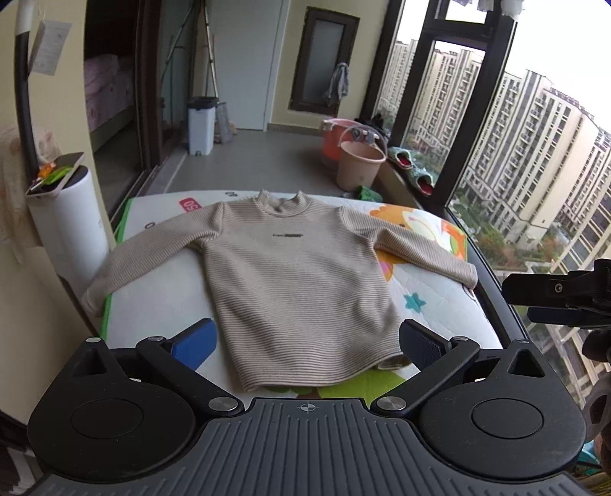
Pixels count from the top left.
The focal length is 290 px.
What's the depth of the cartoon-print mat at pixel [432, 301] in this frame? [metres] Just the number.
0.49

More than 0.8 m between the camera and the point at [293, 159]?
yes

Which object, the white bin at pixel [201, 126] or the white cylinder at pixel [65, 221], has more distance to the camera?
white bin

